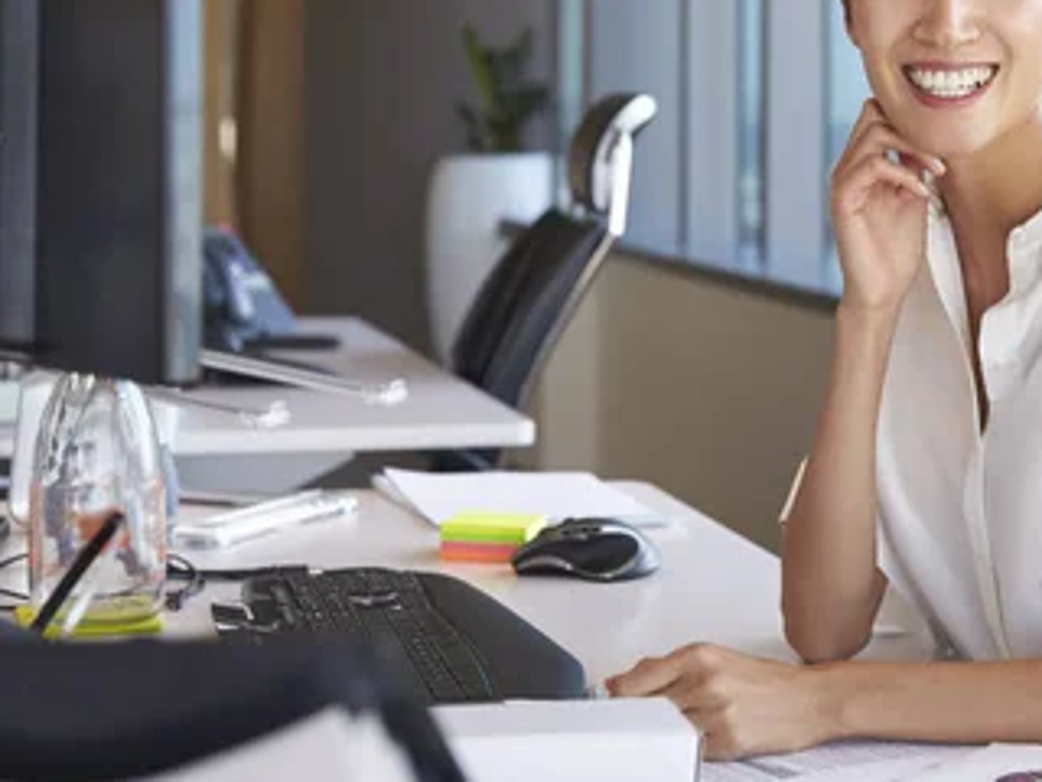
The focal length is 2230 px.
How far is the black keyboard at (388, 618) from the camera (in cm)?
164.1
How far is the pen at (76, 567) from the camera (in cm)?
142.3
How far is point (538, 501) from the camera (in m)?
2.354
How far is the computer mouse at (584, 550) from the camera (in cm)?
201.6
